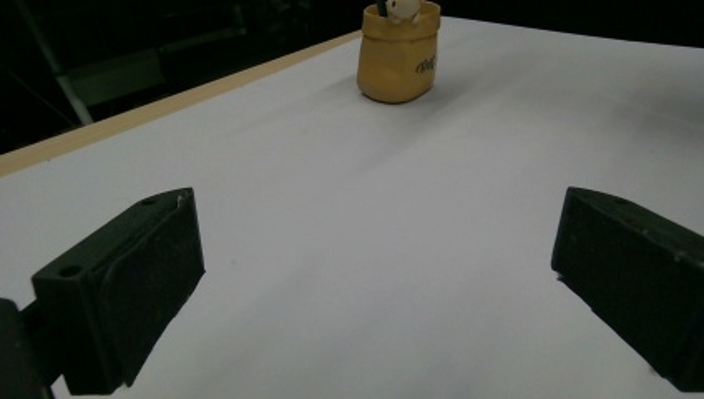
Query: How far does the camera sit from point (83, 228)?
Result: It's roughly 24.0 centimeters from the lens.
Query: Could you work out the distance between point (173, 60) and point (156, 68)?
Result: Close to 30.4 centimeters.
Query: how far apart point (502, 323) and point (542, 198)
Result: The distance is about 10.5 centimeters.
